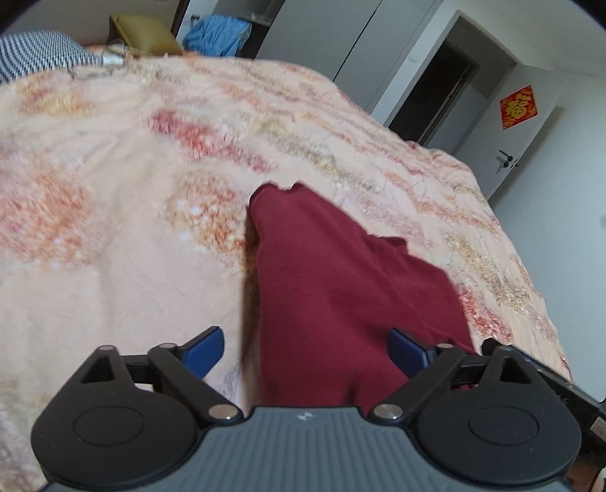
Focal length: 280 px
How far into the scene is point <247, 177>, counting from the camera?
about 36.7 centimetres
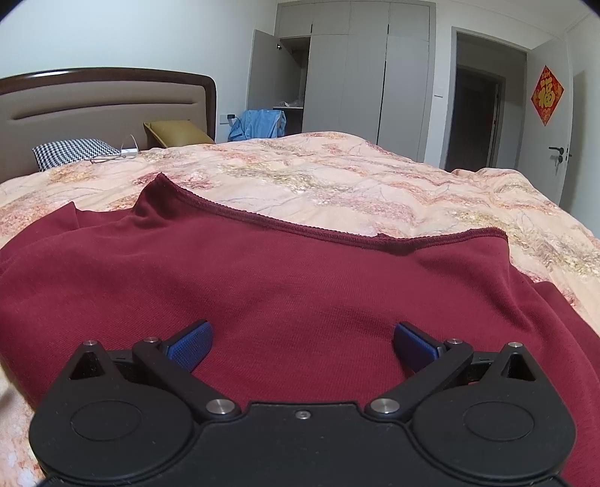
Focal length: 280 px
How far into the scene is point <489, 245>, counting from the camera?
about 20.6 centimetres
